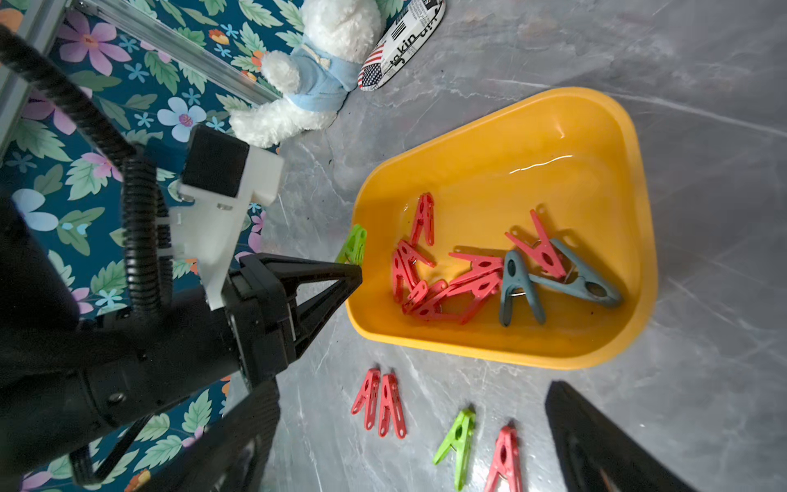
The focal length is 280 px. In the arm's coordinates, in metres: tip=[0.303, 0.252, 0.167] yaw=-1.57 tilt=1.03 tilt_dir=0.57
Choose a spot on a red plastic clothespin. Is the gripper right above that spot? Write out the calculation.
Red plastic clothespin: pixel (367, 393)
Where the gripper would land: (547, 369)
Gap right in the picture ~ -0.184 m
Gap up in the picture ~ -0.032 m
Picture right, in the arm's axes = (cos(yaw), sin(yaw)) = (cos(-1.57), sin(-1.57)) = (0.001, -1.000)
Picture up, in the arm's axes = (-sin(yaw), cos(yaw)) = (1.000, 0.001)
Move = gap right * picture right + gap up * picture up = -0.184 * (0.001, -1.000) + (-0.032) * (1.000, 0.001) = (-0.032, 0.184) m
New position = tip + move = (0.303, 0.252) + (-0.032, 0.184) = (0.271, 0.436) m
Distance to move = sqrt((-0.032)**2 + 0.184**2) = 0.187 m
Lined up (within 0.02 m)? 0.187 >= 0.02, so no
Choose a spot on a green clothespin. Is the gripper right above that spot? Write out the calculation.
Green clothespin: pixel (457, 439)
Where the gripper would land: (547, 369)
Gap right in the picture ~ -0.076 m
Gap up in the picture ~ -0.054 m
Picture right, in the arm's axes = (cos(yaw), sin(yaw)) = (cos(-1.57), sin(-1.57)) = (0.001, -1.000)
Picture up, in the arm's axes = (-sin(yaw), cos(yaw)) = (1.000, 0.001)
Move = gap right * picture right + gap up * picture up = -0.076 * (0.001, -1.000) + (-0.054) * (1.000, 0.001) = (-0.054, 0.076) m
New position = tip + move = (0.303, 0.252) + (-0.054, 0.076) = (0.249, 0.328) m
Distance to move = sqrt((-0.054)**2 + 0.076**2) = 0.093 m
Lined up (within 0.02 m)? 0.093 >= 0.02, so no
